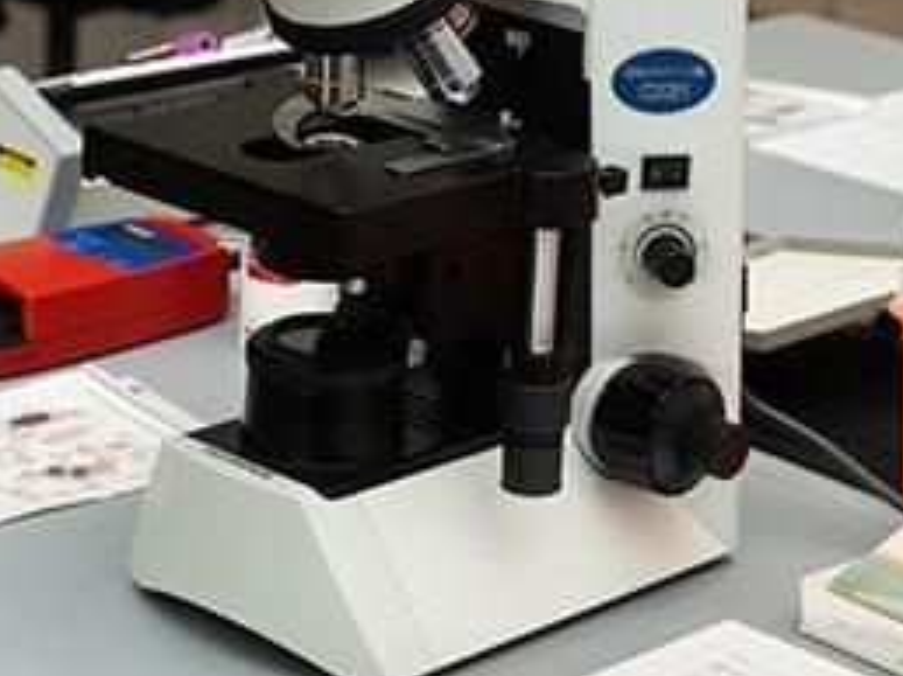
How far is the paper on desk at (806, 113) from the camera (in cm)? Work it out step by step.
Endpoints: (746, 85), (870, 100)
Actual size ≈ 11.0 cm
Apparent size = √((870 − 746)² + (100 − 85)²) = 125 px
Focal length ≈ 2760 px
Depth = focal length × actual size / apparent size = 2760 × 11.0 / 125 = 242.9 cm
